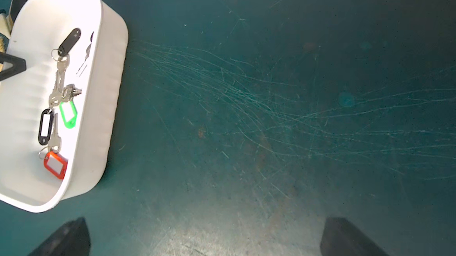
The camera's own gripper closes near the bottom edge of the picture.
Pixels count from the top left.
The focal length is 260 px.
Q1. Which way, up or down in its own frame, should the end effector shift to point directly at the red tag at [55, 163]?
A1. down

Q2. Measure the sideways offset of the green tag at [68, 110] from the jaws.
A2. 19.6 centimeters left

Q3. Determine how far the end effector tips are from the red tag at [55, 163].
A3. 34.4 centimeters

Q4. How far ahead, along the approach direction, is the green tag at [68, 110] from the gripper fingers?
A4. 26.5 centimeters

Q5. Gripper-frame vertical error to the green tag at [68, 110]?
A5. 10.4 centimeters down

